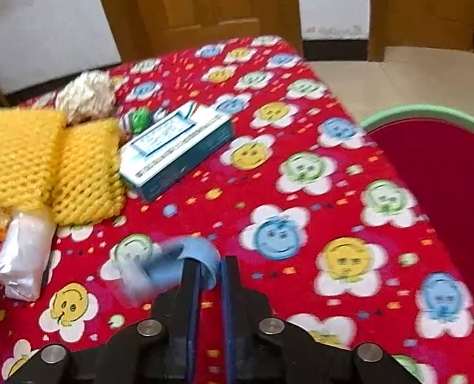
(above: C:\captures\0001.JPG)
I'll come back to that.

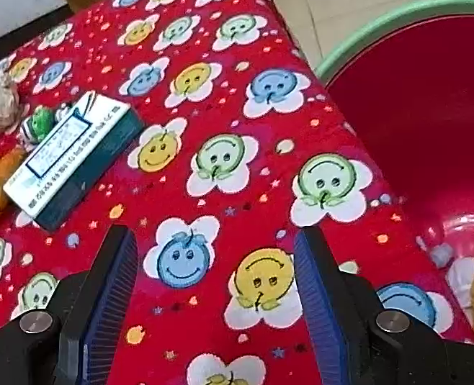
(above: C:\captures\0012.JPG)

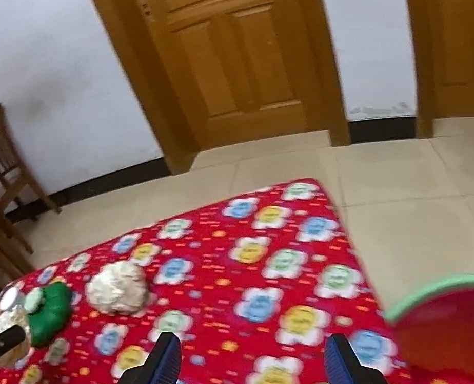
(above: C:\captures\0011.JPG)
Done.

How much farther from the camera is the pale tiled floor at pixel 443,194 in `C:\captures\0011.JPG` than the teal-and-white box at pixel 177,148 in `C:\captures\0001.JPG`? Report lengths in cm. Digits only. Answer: 84
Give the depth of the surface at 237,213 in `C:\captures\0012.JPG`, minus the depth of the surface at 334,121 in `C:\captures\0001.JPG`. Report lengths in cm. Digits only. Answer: -3
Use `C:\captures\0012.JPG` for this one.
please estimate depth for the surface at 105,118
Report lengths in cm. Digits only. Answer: 25
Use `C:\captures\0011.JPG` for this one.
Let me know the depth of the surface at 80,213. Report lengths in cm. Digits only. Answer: 187
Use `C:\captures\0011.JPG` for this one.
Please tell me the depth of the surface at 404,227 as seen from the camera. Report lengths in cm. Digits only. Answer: 99
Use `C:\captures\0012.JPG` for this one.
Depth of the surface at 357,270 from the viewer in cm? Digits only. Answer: 17
